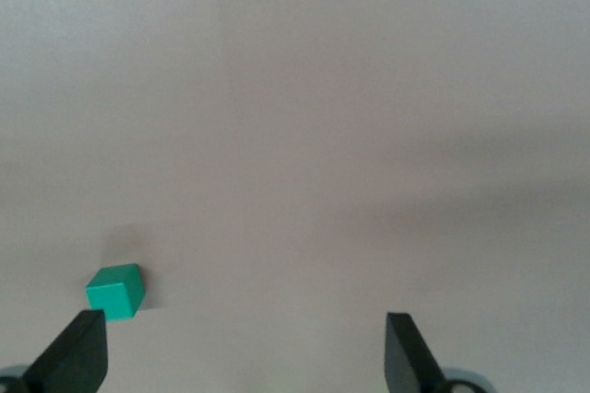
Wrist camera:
Estimate the green cube near <114, 291>'s real width, not how big it looks in the image. (Unit: cm) Round it.
about 7cm
Work out how far the green cube near <114, 291> is from the camera's viewpoint. (Unit: cm) Round it.
about 56cm
